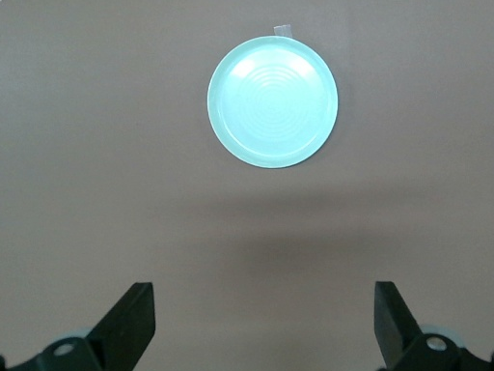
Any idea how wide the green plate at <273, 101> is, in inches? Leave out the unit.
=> 7.4
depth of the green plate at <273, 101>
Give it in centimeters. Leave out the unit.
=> 53.5
